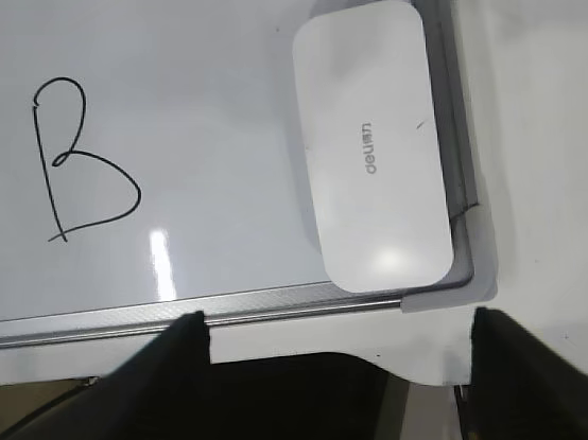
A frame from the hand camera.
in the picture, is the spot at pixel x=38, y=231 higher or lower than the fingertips higher
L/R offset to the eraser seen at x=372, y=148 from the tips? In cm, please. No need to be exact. 2 to the right
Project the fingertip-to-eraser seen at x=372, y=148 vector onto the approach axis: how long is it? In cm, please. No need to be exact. 13
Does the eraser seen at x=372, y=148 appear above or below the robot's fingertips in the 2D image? above
